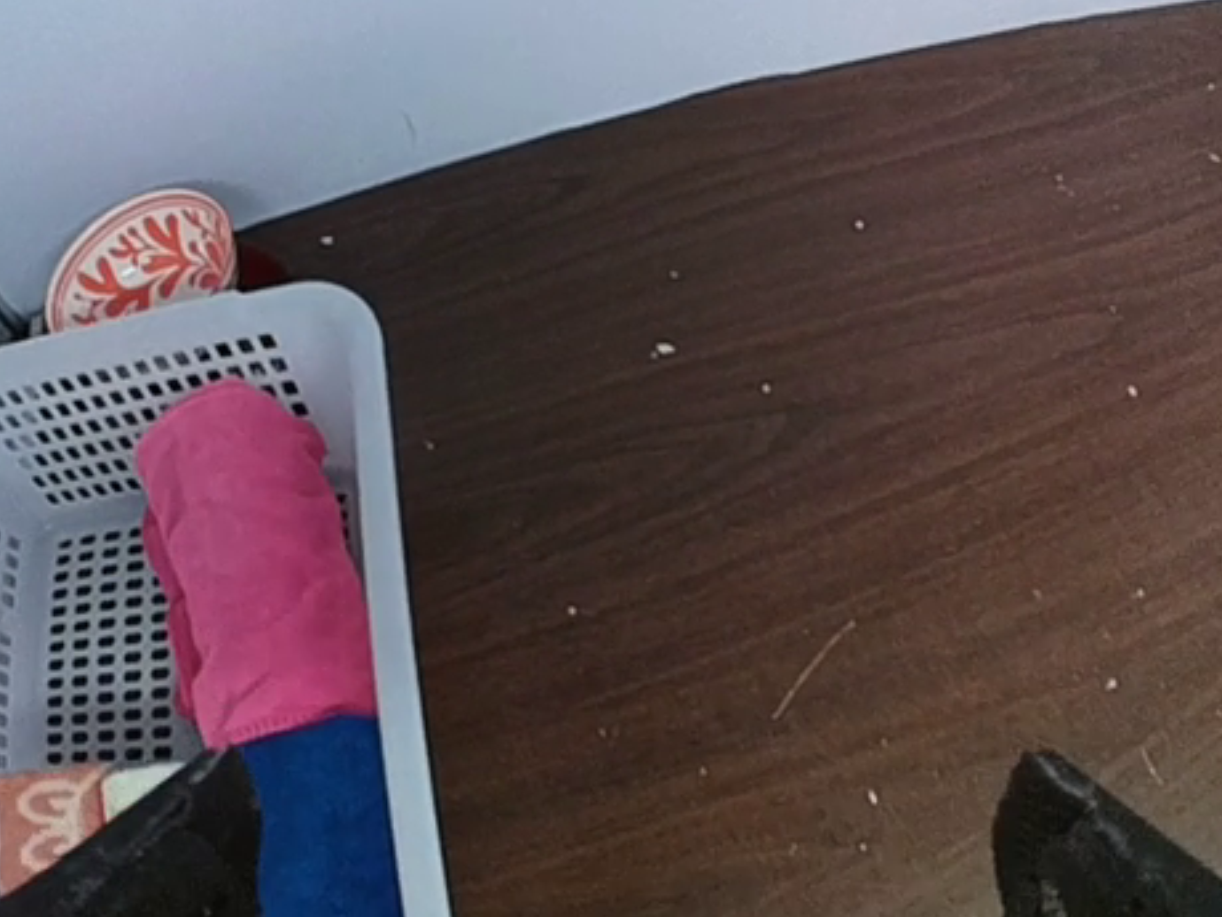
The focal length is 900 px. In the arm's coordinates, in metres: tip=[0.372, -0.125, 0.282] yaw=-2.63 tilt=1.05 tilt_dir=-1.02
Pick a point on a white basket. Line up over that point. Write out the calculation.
White basket: at (1, 620)
Where the gripper would land: (665, 887)
Gap right in the picture ~ -0.328 m
Gap up in the picture ~ 0.090 m
Picture right, in the arm's axes = (cos(yaw), sin(yaw)) = (cos(-2.63), sin(-2.63)) = (-0.872, -0.490)
Picture up, in the arm's axes = (-sin(yaw), cos(yaw)) = (0.490, -0.872)
Move = gap right * picture right + gap up * picture up = -0.328 * (-0.872, -0.490) + 0.090 * (0.490, -0.872) = (0.330, 0.082) m
Goal = tip + move = (0.372, -0.125) + (0.330, 0.082) = (0.702, -0.043) m
Length of the move = sqrt(0.330**2 + 0.082**2) = 0.340 m
Lined up already (within 0.02 m)? 0.340 >= 0.02, so no
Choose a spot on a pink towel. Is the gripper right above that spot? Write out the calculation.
Pink towel: at (243, 514)
Where the gripper would land: (665, 887)
Gap right in the picture ~ -0.164 m
Gap up in the picture ~ 0.130 m
Picture right, in the arm's axes = (cos(yaw), sin(yaw)) = (cos(-2.63), sin(-2.63)) = (-0.872, -0.490)
Picture up, in the arm's axes = (-sin(yaw), cos(yaw)) = (0.490, -0.872)
Move = gap right * picture right + gap up * picture up = -0.164 * (-0.872, -0.490) + 0.130 * (0.490, -0.872) = (0.207, -0.033) m
Goal = tip + move = (0.372, -0.125) + (0.207, -0.033) = (0.579, -0.158) m
Length of the move = sqrt(0.207**2 + (-0.033)**2) = 0.210 m
Lined up (within 0.02 m)? 0.210 >= 0.02, so no
